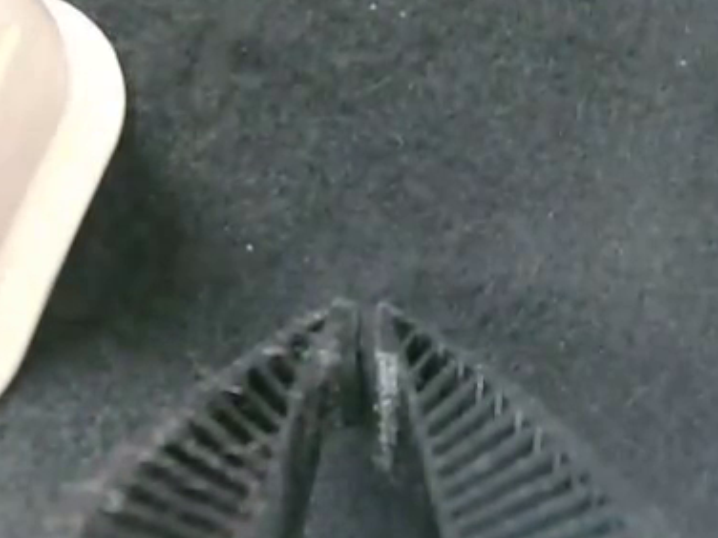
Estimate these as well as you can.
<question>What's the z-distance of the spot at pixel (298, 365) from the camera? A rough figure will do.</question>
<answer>Around 11 cm.</answer>
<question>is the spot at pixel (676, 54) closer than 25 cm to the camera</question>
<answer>Yes.</answer>
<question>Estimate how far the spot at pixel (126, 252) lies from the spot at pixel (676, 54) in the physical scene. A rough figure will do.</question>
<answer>Around 9 cm.</answer>
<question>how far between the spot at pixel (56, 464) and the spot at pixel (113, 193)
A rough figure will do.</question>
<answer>Around 4 cm.</answer>
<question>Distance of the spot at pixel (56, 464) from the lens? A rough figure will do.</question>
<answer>Around 13 cm.</answer>
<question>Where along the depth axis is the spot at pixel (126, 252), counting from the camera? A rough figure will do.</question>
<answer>Around 13 cm.</answer>
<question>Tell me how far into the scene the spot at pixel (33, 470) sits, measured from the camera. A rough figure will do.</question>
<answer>Around 13 cm.</answer>
